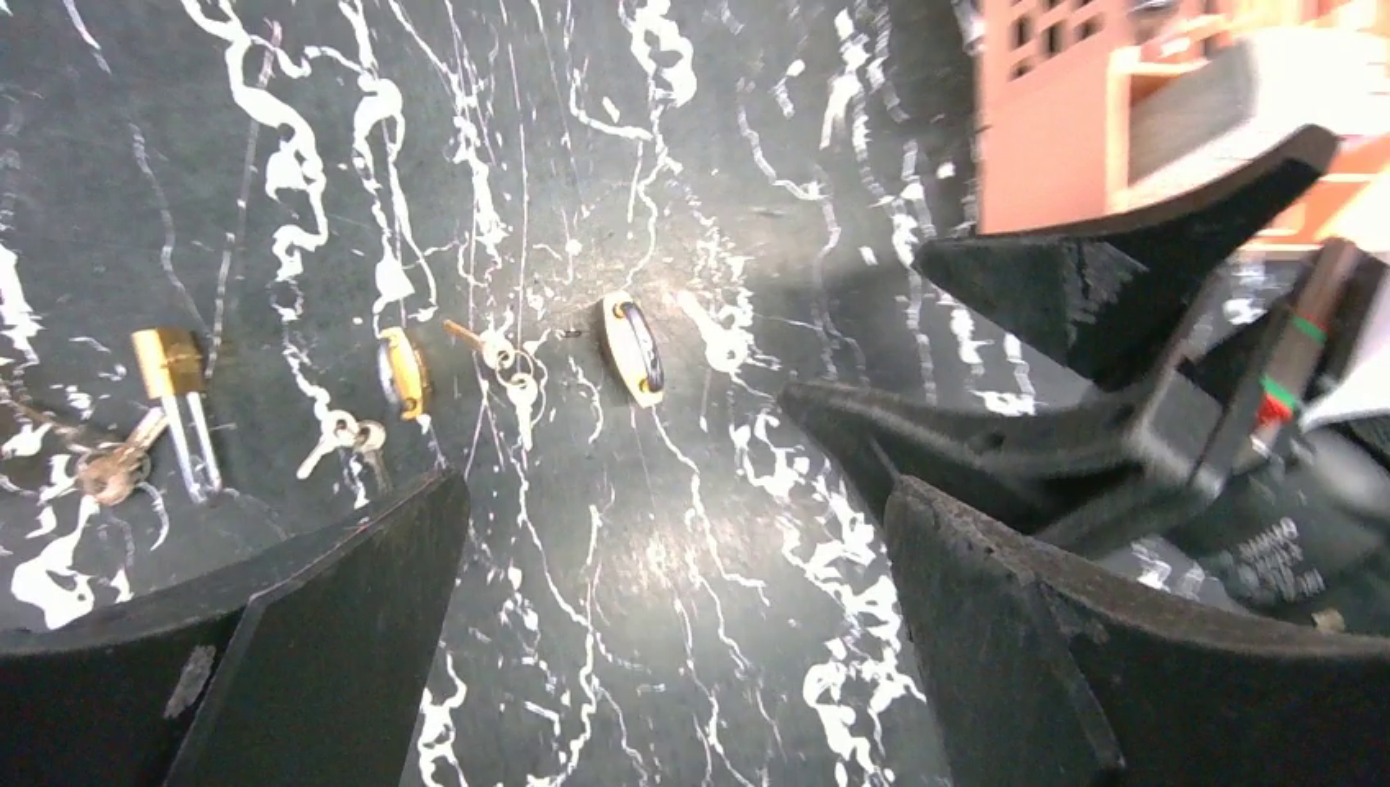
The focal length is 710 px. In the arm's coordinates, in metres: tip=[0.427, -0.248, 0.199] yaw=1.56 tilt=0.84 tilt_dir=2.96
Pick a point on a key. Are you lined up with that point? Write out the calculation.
Key: pixel (340, 425)
Going straight down, the gripper lands at: (601, 416)
Gap right in the image ≈ -0.113 m
Gap up in the image ≈ -0.003 m
Image right, in the arm's axes = (cos(yaw), sin(yaw)) = (cos(1.56), sin(1.56)) = (0.011, 1.000)
Image up, in the arm's axes = (-sin(yaw), cos(yaw)) = (-1.000, 0.011)
Move = gap right * image right + gap up * image up = -0.113 * (0.011, 1.000) + (-0.003) * (-1.000, 0.011) = (0.002, -0.113) m
Goal = tip + move = (0.427, -0.248) + (0.002, -0.113) = (0.429, -0.361) m
Length of the move = sqrt(0.002^2 + (-0.113)^2) = 0.113 m
Lined up (within 0.02 m)? 0.113 >= 0.02, so no
